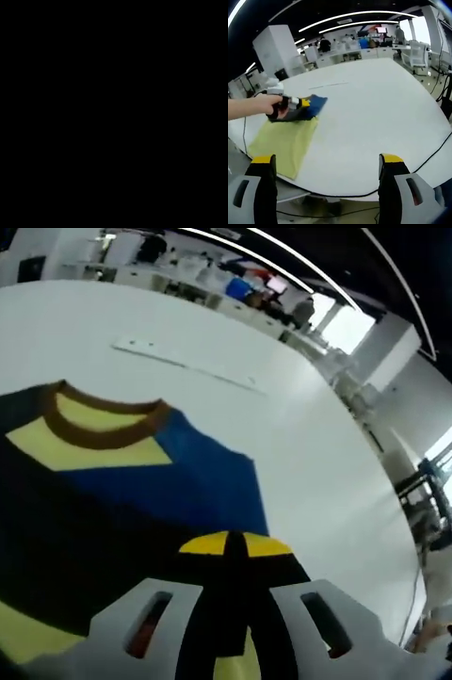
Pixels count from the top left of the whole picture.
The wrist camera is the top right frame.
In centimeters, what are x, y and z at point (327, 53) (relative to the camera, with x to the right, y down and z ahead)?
(-35.6, -186.8, 274.8)

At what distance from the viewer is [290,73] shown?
266.3 centimetres

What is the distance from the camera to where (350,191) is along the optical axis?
16.2cm

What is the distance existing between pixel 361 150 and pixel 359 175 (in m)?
0.067

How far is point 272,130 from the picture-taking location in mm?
388

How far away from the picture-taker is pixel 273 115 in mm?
284

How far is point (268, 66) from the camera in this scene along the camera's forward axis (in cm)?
246.1

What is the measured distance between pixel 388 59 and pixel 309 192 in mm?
1176

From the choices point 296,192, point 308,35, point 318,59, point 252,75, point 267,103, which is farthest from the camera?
point 308,35

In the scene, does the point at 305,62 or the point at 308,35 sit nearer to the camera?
the point at 305,62

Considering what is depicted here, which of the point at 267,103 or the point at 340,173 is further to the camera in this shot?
the point at 267,103

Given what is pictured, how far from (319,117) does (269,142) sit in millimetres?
247

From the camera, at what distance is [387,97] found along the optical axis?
1.245ft

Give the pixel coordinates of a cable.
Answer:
(433, 154)

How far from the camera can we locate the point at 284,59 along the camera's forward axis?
2373 millimetres

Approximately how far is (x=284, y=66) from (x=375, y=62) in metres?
2.721

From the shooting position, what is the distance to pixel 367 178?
0.178 metres

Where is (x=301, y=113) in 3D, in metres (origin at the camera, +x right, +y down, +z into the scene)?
(-0.176, 0.005, 0.432)
